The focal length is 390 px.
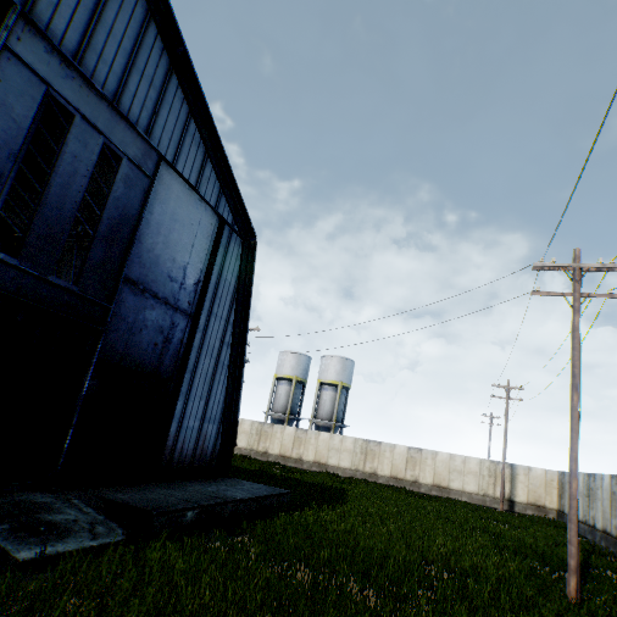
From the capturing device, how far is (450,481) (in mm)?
30889

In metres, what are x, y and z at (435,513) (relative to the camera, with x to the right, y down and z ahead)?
(6.37, 10.32, 18.21)

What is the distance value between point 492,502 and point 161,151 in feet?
107

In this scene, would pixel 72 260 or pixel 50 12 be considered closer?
pixel 50 12

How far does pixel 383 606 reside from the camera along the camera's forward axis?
6.59 meters

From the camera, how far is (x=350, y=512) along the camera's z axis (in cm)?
1502

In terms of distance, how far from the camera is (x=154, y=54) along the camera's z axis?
13767 millimetres

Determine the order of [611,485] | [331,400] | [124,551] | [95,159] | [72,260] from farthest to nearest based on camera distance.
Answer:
[331,400]
[72,260]
[611,485]
[95,159]
[124,551]

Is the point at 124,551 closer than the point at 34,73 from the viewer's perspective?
Yes

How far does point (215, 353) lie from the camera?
17.0 m

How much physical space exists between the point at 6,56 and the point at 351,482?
30.1 meters

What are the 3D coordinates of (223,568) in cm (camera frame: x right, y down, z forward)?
(-165, 511, 735)

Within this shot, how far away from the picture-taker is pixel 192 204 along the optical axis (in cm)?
1550

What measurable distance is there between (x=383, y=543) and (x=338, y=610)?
5.92m

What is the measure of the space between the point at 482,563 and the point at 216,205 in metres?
16.0

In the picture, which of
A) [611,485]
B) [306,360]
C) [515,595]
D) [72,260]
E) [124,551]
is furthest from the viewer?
[306,360]

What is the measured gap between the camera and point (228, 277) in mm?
17722

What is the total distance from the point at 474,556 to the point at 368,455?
78.6 feet

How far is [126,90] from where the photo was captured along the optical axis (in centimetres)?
1281

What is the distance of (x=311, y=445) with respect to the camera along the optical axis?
36394mm

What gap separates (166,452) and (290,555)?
738cm

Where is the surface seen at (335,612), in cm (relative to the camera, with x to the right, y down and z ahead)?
(45, 496, 591)

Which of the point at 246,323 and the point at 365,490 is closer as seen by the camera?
the point at 246,323
